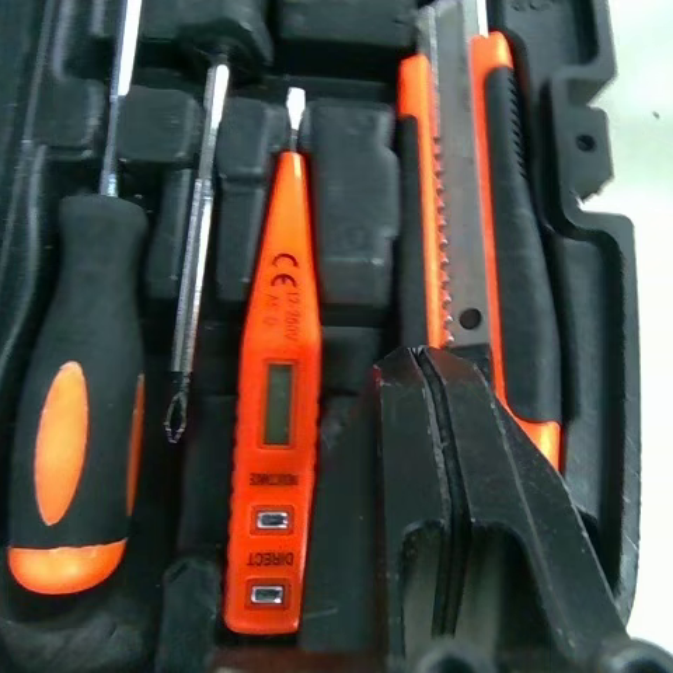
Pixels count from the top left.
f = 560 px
Is the tester pen @ (269, 421) more than 2.9 centimeters in width?
(1) Yes (2) No
2
Guess how far the tester pen @ (269, 421) is from the lens.
(1) 11.5 centimeters (2) 20.6 centimeters (3) 37.0 centimeters
1
Which is the more faraway one, the screwdriver @ (72, 421) or the utility knife @ (484, 265)?
(1) the utility knife (2) the screwdriver
1
